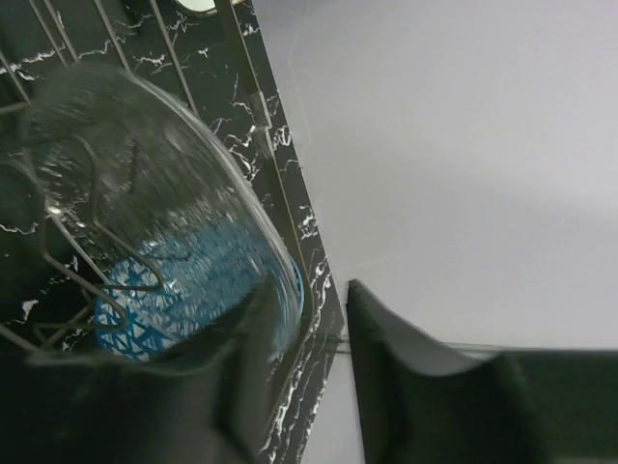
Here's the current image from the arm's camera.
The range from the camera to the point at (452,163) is 19 inches.
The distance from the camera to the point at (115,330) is 8 inches.
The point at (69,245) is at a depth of 9 inches.
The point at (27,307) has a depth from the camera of 8 inches.
